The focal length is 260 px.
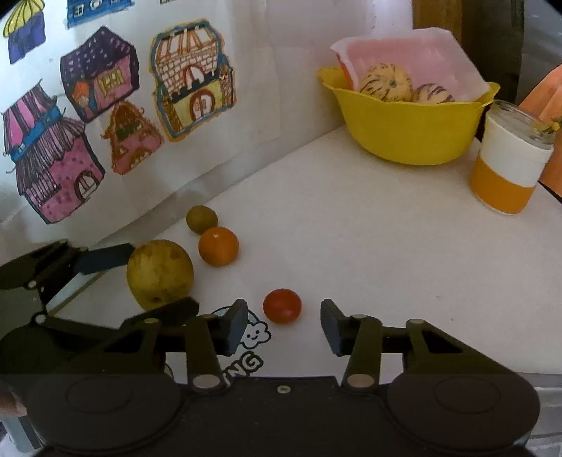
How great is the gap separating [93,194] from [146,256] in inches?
3.31

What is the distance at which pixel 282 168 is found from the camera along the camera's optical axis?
0.303 m

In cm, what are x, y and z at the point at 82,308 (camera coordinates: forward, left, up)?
(19.7, 19.9, -6.6)

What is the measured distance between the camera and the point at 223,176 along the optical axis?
27.7cm

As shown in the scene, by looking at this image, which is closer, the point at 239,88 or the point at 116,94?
the point at 116,94

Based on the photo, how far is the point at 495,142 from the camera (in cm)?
18.0

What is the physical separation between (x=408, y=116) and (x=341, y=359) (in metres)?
0.210

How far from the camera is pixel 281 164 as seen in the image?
31.0 centimetres

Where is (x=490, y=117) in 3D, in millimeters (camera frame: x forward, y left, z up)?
(175, -203, 122)

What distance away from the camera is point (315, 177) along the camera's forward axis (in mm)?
284

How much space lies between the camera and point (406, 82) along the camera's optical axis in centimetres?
19.3

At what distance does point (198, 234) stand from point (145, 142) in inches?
3.90

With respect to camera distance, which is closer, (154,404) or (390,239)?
(154,404)

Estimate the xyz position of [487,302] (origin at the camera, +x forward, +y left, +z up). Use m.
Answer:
(0.159, -0.162, -0.048)

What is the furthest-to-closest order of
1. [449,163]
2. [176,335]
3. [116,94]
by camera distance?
[449,163]
[116,94]
[176,335]

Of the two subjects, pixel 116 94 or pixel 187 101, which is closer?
pixel 116 94

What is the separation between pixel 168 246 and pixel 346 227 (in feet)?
0.488

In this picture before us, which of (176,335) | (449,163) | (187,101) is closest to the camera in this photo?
(176,335)

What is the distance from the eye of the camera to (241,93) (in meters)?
0.233

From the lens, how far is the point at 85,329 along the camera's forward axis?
0.329 feet

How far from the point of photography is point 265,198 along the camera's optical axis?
27.0 centimetres

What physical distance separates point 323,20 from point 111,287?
0.392 meters

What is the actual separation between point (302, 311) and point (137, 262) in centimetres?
12.1
